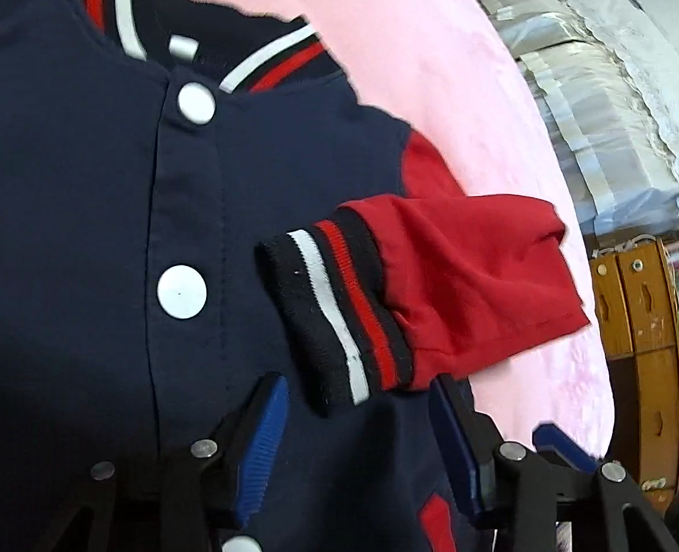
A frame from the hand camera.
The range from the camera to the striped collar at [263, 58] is 14.4 cm.
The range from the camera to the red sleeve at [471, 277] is 14.1 cm.
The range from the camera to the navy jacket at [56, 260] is 7.1 cm.
